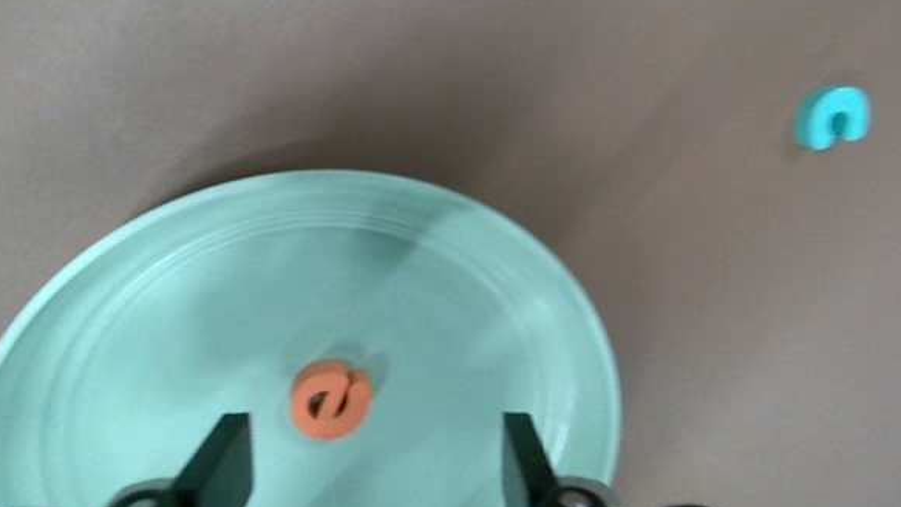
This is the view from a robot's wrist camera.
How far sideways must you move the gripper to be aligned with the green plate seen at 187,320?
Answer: Looks like 2.3 in to the left.
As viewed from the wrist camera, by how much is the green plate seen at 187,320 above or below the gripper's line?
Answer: It's 1.1 in up.
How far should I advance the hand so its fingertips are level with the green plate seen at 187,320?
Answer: 0.7 in in the pointing direction.
